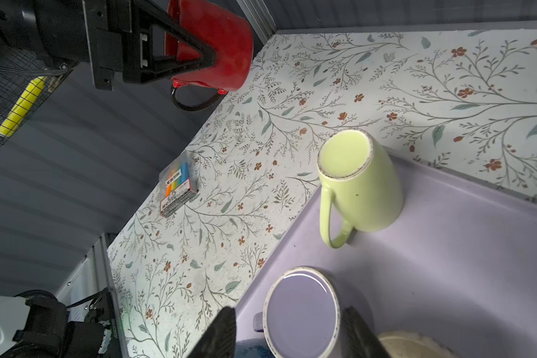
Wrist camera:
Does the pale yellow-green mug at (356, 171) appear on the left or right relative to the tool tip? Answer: right
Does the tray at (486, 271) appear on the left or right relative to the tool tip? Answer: right
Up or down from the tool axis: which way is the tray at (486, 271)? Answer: down
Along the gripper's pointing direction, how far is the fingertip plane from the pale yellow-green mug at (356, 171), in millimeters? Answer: 137 millimeters
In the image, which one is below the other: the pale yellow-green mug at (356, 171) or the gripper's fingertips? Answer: the gripper's fingertips
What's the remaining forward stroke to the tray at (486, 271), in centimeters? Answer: 9.8 centimeters
